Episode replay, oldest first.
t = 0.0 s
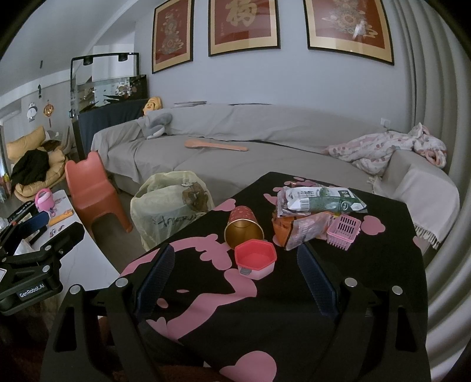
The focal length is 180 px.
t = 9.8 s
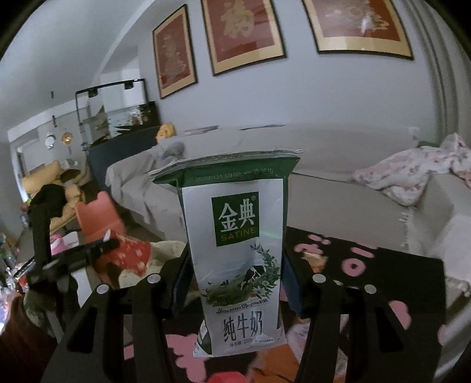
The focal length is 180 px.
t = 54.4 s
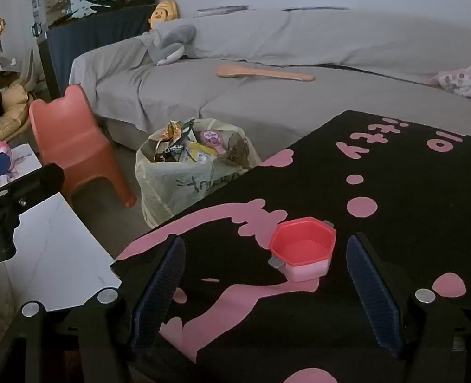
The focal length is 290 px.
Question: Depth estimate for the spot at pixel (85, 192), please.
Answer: 139.1cm

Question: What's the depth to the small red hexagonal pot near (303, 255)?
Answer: 28.2cm

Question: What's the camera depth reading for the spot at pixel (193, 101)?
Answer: 103.8cm

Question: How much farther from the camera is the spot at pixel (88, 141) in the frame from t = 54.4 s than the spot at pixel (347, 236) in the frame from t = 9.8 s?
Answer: 67.9cm

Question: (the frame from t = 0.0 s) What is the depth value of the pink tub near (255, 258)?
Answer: 28.8cm

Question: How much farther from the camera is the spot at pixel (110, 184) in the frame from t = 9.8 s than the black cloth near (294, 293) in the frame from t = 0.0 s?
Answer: 129.9cm

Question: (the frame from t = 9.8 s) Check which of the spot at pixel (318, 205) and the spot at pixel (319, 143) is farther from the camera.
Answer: the spot at pixel (319, 143)

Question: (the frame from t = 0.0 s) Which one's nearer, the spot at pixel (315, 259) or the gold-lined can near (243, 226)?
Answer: the spot at pixel (315, 259)

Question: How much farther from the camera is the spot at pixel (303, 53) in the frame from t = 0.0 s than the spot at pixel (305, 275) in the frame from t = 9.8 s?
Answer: 91.6cm

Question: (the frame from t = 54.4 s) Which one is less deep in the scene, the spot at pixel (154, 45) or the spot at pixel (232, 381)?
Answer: the spot at pixel (232, 381)

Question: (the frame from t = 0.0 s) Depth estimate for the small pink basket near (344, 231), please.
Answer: 35.0cm

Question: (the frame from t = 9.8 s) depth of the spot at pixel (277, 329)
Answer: 10.2cm

